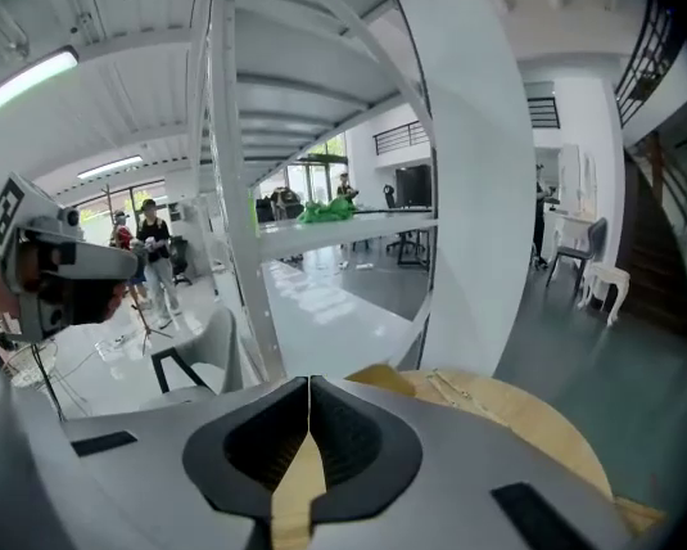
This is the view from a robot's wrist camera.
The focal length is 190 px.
Work out how far point (x=207, y=267) is from the camera's viewpoint. Give it in centimeters. Reply in plain English.
As far as I can tell, point (x=207, y=267) is 342.1 cm from the camera.

Does the camera see point (x=310, y=323) from a shorter distance than point (x=271, y=249)? (Y/N)
N.

Camera-to-point (x=235, y=144) range, in centimeters? Reply in plain English.
Point (x=235, y=144) sits 17.8 cm from the camera.

Point (x=258, y=288) is how far from the camera, in centimeters? Reply in plain English.
The range from the camera to point (x=258, y=288) is 23.5 cm.

Report the depth value at point (x=176, y=190). Give it in centimeters. Reply in plain English.
The camera is separated from point (x=176, y=190) by 285.8 cm.

Estimate the distance between the camera and point (x=195, y=257). Give it in centimeters. Reply in plain English.
Along the camera's viewing axis, point (x=195, y=257) is 325.5 cm out.

